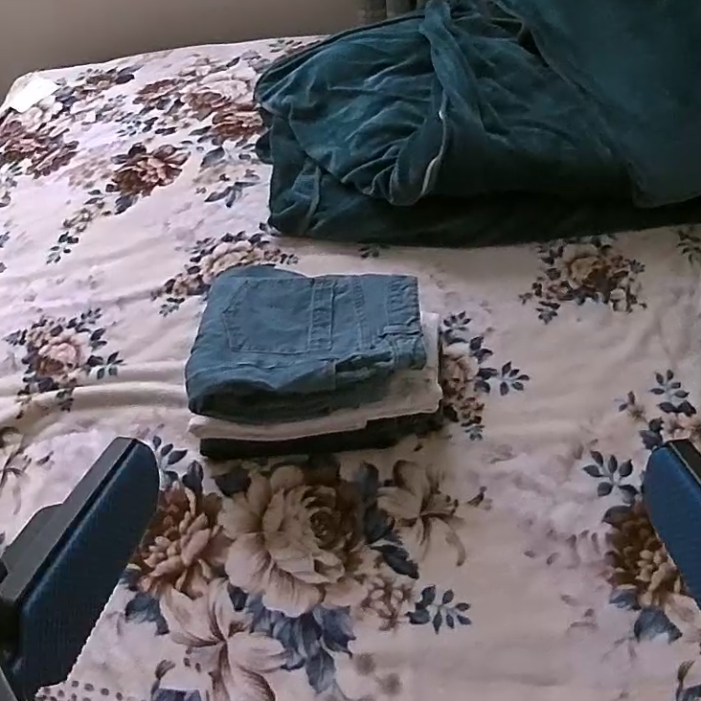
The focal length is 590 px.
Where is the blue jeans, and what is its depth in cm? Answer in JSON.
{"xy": [284, 348], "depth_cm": 66.2}
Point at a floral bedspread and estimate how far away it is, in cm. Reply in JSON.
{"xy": [449, 645], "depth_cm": 52.7}
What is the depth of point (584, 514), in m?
0.626
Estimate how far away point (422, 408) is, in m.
0.677
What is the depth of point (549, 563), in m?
0.587
